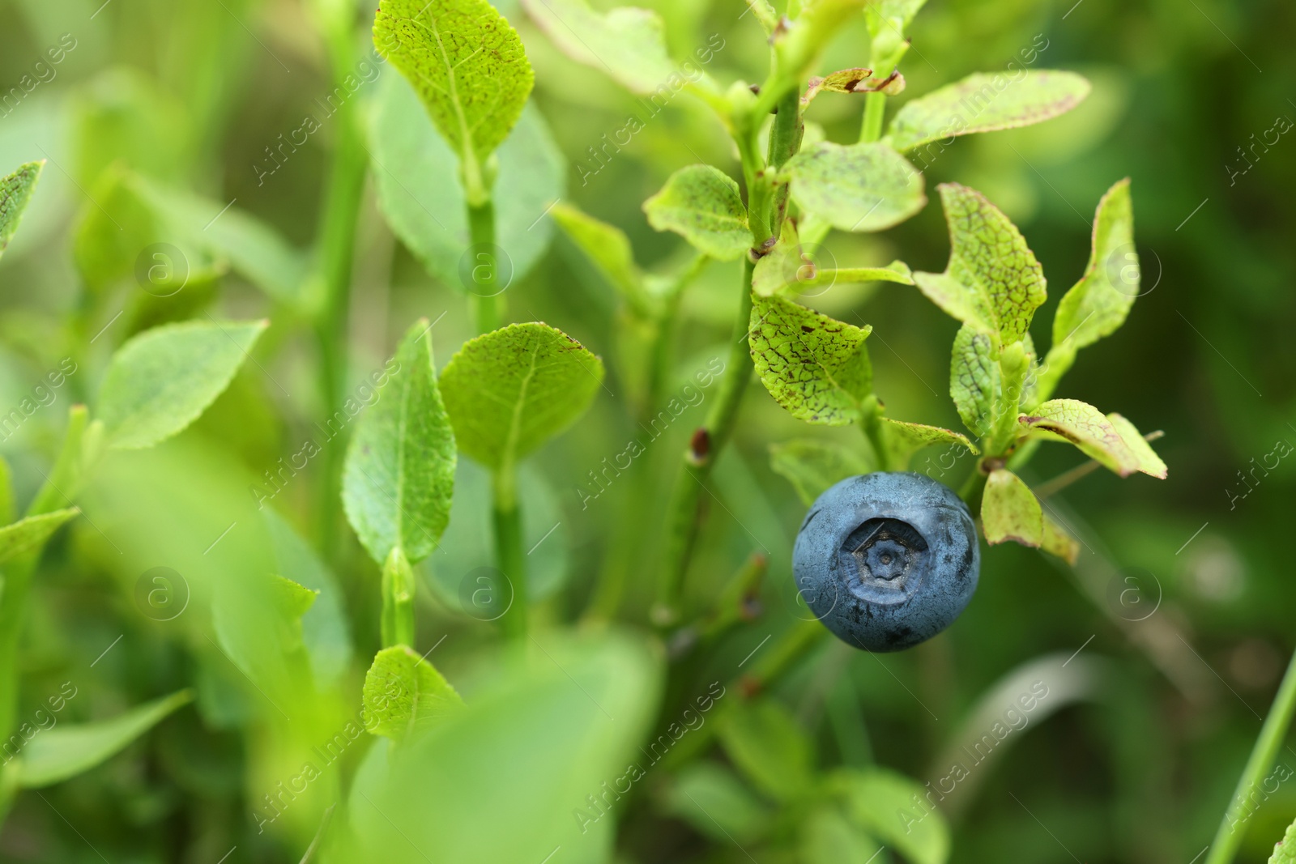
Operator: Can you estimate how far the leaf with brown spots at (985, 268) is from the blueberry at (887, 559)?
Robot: Roughly 15 mm.
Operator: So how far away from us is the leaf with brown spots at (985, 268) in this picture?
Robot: 75 mm.
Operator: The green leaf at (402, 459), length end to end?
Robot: That's around 12 mm.
